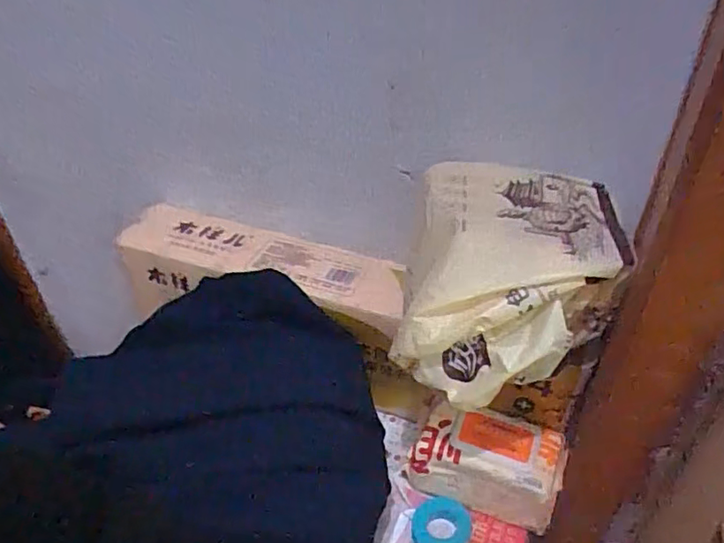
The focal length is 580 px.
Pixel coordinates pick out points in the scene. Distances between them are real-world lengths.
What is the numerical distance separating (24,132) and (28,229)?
166 mm

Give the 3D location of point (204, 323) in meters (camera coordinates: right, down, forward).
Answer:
(-0.175, 0.060, 0.672)

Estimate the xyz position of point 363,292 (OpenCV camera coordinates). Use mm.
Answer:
(3, 26, 671)

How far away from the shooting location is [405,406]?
715 mm

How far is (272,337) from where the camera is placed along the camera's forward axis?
0.649 meters

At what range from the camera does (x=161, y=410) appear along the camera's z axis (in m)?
0.590

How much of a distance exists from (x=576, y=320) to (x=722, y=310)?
5.19 inches

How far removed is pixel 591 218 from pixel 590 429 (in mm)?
240

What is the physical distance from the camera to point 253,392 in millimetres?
603

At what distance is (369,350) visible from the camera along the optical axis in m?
0.677

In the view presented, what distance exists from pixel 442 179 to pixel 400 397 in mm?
278

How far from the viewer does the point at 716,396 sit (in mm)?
532

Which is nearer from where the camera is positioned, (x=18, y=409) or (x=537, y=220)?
(x=537, y=220)

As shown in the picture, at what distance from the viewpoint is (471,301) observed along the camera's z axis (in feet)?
1.545

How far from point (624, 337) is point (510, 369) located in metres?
0.158

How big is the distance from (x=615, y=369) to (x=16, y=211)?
0.854m

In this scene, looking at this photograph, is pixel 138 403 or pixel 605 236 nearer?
pixel 605 236

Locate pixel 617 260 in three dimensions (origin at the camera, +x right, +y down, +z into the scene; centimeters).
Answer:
(21.3, -0.9, 46.9)

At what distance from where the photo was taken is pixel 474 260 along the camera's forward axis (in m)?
0.485

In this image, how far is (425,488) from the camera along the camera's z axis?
64.1 cm

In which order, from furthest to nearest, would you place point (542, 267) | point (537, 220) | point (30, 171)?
point (30, 171) → point (537, 220) → point (542, 267)

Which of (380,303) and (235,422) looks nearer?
(235,422)

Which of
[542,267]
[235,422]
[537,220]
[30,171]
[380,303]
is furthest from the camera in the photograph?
[30,171]
